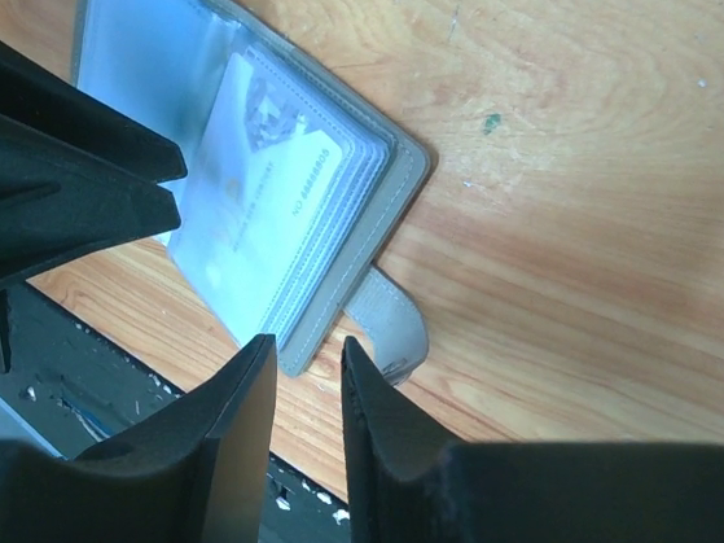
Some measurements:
Compared to the strap at pixel (391, 325), how much farther from the lens is the point at (333, 437)? Answer: 34 mm
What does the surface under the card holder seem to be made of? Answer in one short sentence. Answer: It seems to be made of wood or a wood-look material.
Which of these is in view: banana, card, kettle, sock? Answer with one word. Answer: Card
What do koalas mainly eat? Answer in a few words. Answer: Eucalyptus leaves
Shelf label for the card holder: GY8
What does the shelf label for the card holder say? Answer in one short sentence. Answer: The shelf label says GY8.
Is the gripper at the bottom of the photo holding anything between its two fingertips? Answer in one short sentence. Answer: No, there is nothing held between those two fingertips.
